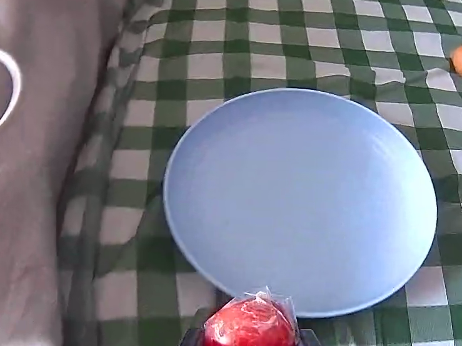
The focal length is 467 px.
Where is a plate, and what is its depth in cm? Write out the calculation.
Pixel: (301, 198)
Edges: (170, 158), (432, 243)
Apparent size = √((432 - 170)² + (243 - 158)²) = 275 px
True size ≈ 19.8 cm
Depth = focal length · true size / apparent size = 467 · 19.8 / 275 = 33.6 cm
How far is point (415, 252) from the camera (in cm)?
30.9
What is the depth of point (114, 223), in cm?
32.5
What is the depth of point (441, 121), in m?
0.406
